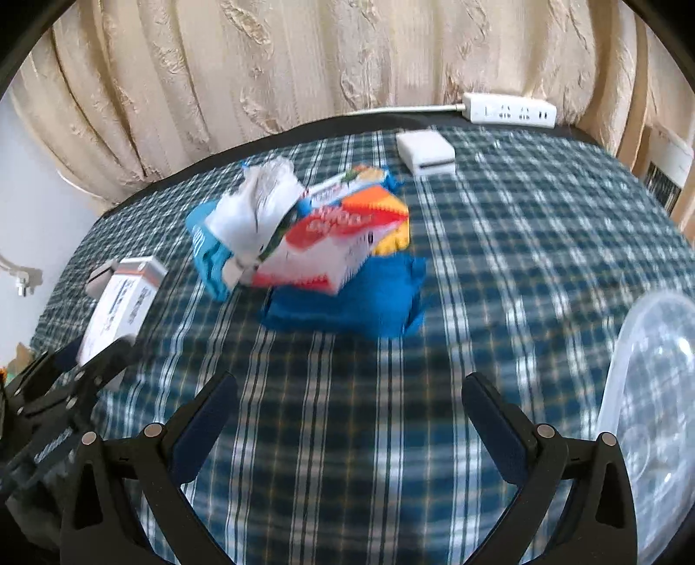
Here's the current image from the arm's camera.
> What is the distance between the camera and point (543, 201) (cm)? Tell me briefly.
Around 19.2 centimeters.
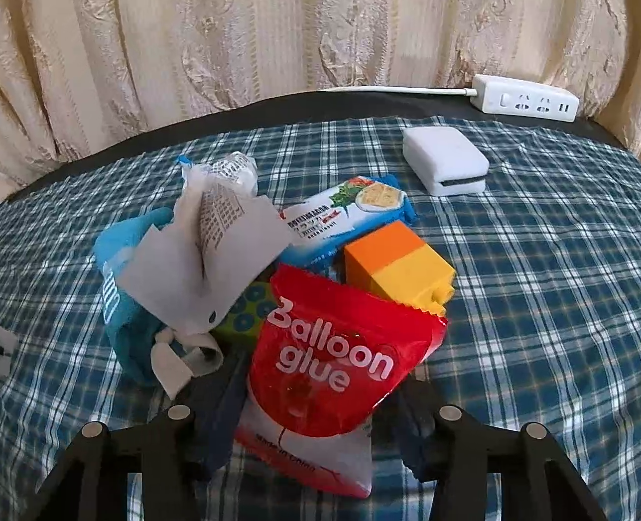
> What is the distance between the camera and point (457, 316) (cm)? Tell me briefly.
Around 13.9 centimeters.
